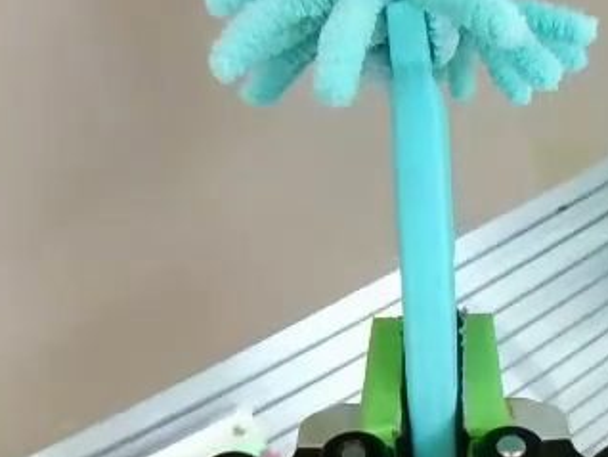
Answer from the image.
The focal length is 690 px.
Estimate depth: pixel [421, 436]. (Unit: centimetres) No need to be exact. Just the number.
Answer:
12
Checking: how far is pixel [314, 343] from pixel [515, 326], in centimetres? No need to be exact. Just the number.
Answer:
20
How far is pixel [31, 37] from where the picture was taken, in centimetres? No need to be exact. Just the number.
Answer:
38
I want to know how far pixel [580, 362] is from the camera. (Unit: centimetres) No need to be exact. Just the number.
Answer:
69
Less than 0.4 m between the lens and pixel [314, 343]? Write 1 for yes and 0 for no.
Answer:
0
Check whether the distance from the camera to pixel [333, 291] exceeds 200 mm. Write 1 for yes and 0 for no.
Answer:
1
